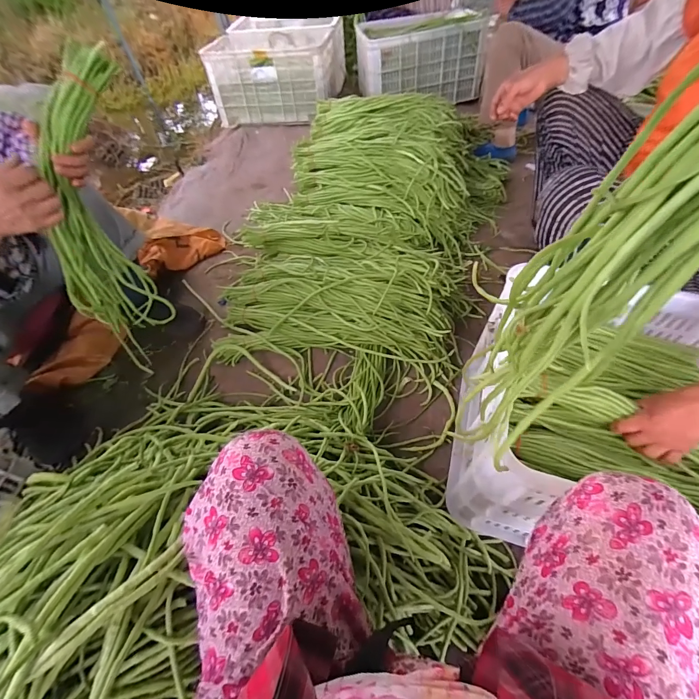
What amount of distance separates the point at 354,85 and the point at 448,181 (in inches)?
61.68

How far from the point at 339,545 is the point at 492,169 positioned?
149.8 centimetres

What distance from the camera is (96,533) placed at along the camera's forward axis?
1.360 ft

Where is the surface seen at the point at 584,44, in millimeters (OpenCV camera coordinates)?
(498, -648, 741)

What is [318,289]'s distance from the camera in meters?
0.891

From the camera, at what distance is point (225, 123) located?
1.851 metres

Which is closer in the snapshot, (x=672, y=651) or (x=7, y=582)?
(x=672, y=651)

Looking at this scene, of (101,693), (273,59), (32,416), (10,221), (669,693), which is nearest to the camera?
(669,693)

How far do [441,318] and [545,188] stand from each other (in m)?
0.353

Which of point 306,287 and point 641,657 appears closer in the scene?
point 641,657

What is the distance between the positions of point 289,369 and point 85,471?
1.503 ft

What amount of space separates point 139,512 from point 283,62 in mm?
1963

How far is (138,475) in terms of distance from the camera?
494 mm

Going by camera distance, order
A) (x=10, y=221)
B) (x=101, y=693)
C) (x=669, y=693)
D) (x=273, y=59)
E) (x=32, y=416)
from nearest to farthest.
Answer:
(x=669, y=693) → (x=101, y=693) → (x=10, y=221) → (x=32, y=416) → (x=273, y=59)

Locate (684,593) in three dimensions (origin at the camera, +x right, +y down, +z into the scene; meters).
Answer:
(0.267, 0.194, 0.278)

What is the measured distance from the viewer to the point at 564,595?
0.316 metres

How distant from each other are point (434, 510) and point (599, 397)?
35.7 centimetres

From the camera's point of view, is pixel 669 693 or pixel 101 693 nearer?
pixel 669 693

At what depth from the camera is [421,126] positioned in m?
1.257

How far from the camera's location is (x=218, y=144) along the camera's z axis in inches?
70.37

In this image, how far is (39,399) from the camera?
31.66 inches

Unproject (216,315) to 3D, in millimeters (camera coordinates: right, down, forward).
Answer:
(-394, -101, 1037)

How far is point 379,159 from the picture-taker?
117.5cm
